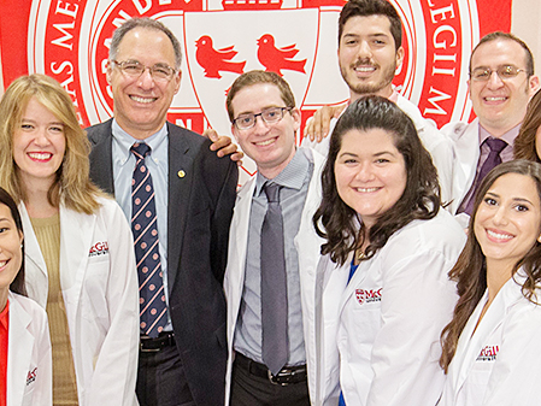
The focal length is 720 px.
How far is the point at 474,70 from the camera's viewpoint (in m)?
3.55

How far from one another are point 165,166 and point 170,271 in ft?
1.53

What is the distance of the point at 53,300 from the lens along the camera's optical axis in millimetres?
2690

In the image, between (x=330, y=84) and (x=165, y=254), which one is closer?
(x=165, y=254)

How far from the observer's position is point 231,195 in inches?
128

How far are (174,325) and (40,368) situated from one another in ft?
2.20

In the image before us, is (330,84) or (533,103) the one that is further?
(330,84)

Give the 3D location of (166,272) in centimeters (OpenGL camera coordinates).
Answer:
(-44, -30, -300)

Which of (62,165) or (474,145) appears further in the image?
(474,145)

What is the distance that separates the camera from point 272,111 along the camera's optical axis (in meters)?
3.00

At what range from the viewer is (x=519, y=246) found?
2194mm

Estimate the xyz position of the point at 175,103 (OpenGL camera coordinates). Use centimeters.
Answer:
(-66, 69, -495)

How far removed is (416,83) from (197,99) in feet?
4.87

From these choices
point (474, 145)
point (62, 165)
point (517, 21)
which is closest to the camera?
point (62, 165)

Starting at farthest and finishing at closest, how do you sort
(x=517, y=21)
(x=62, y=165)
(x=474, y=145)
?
(x=517, y=21) → (x=474, y=145) → (x=62, y=165)

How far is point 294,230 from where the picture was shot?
307 centimetres

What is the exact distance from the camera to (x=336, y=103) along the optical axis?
194 inches

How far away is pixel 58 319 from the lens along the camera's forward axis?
2.71 m

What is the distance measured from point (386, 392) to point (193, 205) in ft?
3.95

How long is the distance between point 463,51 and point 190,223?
2593 millimetres

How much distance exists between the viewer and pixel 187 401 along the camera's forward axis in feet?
9.99

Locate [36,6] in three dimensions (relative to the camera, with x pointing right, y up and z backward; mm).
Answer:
(-1579, 1325, -4787)
